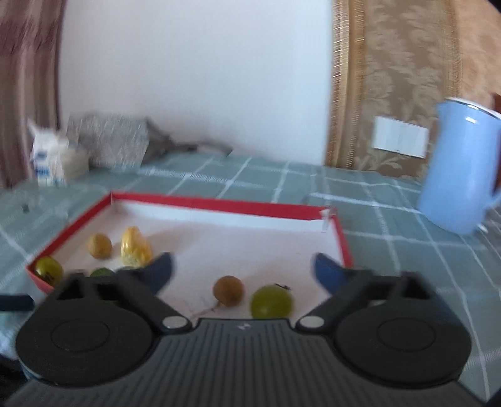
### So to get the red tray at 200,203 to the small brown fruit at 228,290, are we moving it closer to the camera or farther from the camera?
closer

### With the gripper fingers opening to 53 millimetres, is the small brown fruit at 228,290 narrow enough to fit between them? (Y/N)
Y.

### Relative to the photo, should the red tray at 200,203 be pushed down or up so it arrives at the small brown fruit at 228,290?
down

